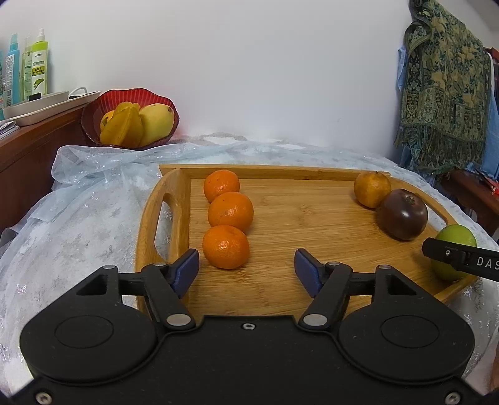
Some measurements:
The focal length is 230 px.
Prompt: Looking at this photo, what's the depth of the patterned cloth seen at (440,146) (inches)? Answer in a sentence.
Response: The camera is separated from the patterned cloth seen at (440,146) by 22.8 inches.

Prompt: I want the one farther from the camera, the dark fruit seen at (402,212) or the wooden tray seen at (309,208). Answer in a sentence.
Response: Of the dark fruit seen at (402,212) and the wooden tray seen at (309,208), the more remote from the camera is the wooden tray.

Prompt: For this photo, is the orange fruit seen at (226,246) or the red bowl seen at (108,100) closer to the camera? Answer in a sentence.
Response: From the camera's viewpoint, the closer of the orange fruit seen at (226,246) and the red bowl seen at (108,100) is the orange fruit.

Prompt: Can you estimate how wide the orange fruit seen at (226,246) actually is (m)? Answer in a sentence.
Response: The orange fruit seen at (226,246) is approximately 0.036 meters in width.

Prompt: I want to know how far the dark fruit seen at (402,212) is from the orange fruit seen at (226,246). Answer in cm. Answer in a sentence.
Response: The distance separating the dark fruit seen at (402,212) and the orange fruit seen at (226,246) is roughly 19.4 centimeters.

